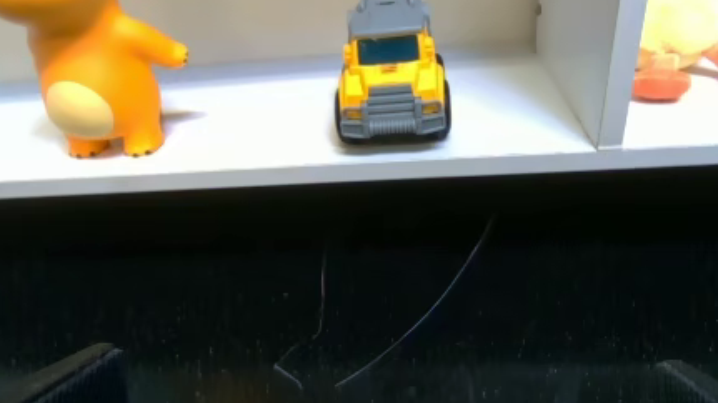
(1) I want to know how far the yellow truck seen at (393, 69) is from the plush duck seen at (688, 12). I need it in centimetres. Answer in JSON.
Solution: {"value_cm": 19}
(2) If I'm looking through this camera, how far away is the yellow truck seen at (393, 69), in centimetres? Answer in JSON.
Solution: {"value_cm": 29}
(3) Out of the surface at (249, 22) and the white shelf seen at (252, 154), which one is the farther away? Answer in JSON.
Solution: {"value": "surface at (249, 22)"}
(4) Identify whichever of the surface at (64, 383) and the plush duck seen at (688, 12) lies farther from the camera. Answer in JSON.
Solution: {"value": "plush duck seen at (688, 12)"}
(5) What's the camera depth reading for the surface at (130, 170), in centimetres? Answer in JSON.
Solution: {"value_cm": 32}
